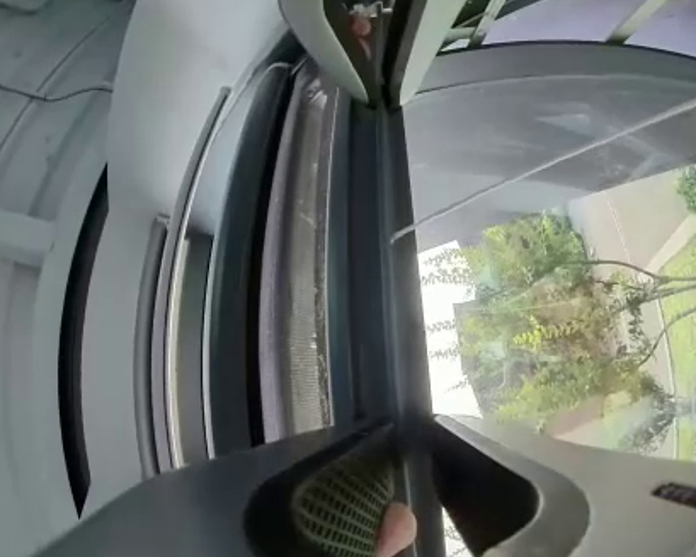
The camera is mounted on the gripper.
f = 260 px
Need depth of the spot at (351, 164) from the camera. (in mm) Approximately 135 mm.
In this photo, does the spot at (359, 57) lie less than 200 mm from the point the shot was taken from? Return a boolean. True
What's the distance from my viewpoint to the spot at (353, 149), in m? Approximately 0.14 m.
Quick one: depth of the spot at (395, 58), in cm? Approximately 12 cm.
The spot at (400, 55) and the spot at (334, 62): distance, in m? Approximately 0.04 m.
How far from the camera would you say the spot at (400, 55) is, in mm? Approximately 114 mm.
